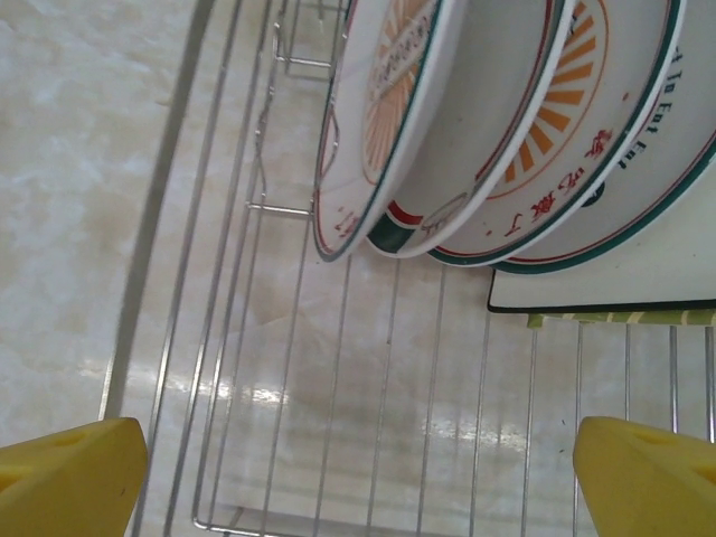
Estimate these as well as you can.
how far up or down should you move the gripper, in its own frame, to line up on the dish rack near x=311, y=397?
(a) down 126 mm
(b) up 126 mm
(a)
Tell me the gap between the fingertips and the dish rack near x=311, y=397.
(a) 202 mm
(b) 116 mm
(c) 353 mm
(a)
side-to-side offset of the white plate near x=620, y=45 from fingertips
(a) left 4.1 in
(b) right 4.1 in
(b)
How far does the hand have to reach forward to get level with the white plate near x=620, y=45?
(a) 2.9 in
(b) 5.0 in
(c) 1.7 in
(b)
